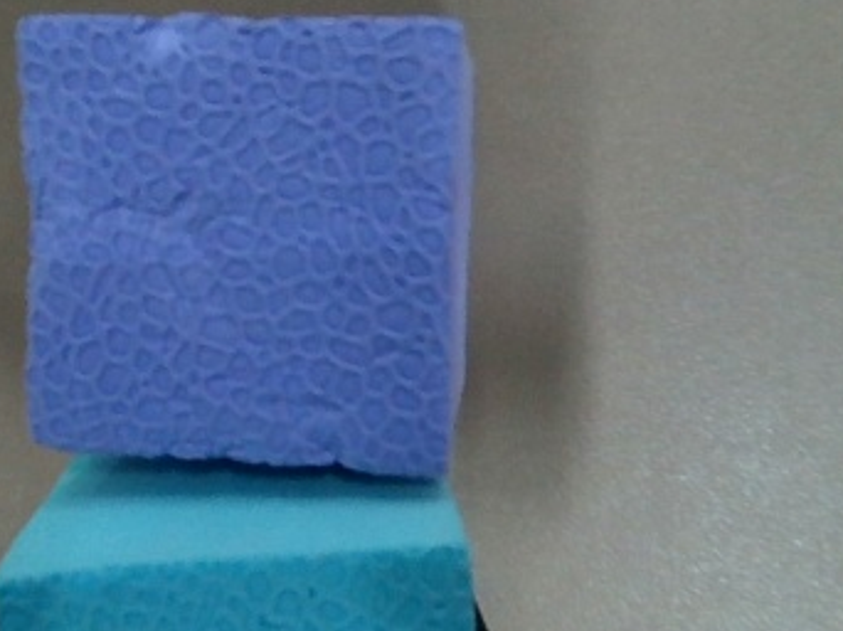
Is the purple block at (x=247, y=252) broader than 11 cm?
nope

With the gripper camera fixed, should the purple block at (x=247, y=252) be shifted right or left to centre it horizontally?
right

